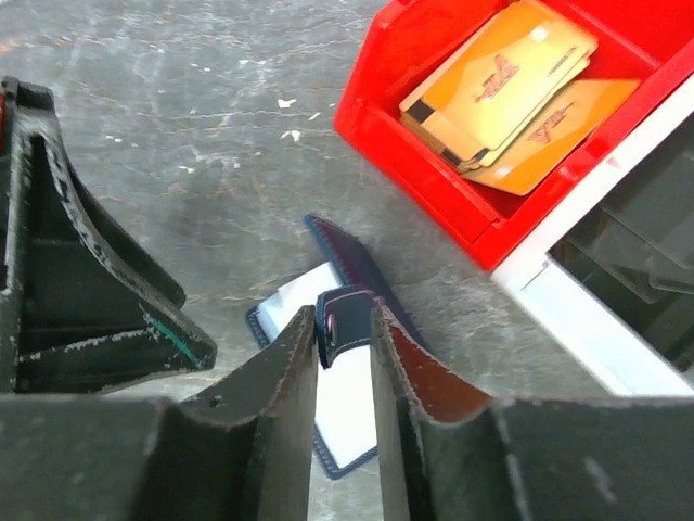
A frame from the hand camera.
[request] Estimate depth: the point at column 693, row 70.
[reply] 19.1 centimetres
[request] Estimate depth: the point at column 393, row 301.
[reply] 25.4 centimetres
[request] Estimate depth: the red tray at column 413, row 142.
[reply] 23.8 centimetres
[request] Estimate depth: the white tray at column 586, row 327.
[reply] 21.0 centimetres
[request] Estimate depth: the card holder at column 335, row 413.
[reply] 25.1 centimetres
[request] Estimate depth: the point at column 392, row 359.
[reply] 10.1 centimetres
